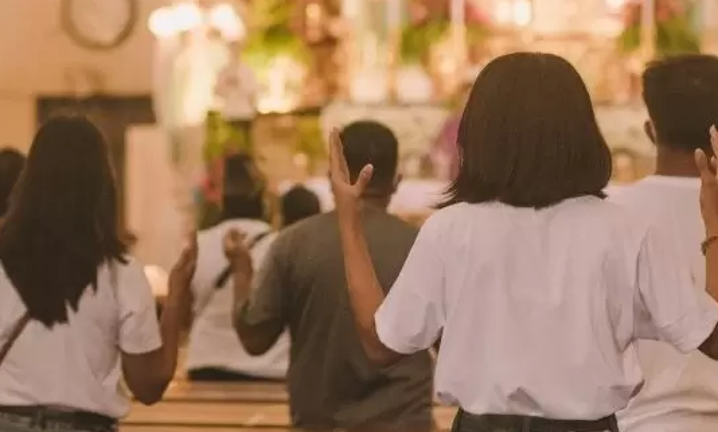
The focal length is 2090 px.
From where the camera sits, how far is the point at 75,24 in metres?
21.1

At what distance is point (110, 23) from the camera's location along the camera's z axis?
2104 cm

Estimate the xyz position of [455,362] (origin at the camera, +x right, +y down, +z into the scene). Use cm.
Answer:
(16, 25, 359)

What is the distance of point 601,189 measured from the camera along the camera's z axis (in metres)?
3.58

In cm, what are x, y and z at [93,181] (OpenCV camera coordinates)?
(-63, -8, 501)

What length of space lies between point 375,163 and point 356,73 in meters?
12.1

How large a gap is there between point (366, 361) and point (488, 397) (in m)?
2.50

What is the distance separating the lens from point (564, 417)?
11.6ft

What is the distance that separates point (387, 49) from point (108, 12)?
171 inches

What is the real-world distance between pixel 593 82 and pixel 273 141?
2.76 m

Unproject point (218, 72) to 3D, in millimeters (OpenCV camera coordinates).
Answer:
(-1122, -1148, 16714)

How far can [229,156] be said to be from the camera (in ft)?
26.0

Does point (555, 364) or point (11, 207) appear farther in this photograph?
point (11, 207)

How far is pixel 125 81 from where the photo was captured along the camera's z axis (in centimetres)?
2111

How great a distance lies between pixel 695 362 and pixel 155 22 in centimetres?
1240

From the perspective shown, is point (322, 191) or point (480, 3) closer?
point (322, 191)

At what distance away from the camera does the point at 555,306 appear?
3.56 meters

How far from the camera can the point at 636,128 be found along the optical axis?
54.5 ft

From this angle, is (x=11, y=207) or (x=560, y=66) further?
(x=11, y=207)

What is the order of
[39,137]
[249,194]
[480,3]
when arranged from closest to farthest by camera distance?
[39,137] → [249,194] → [480,3]

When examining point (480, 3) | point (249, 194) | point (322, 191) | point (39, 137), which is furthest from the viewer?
point (480, 3)

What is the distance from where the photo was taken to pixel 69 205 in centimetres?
500

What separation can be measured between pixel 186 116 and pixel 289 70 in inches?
50.4
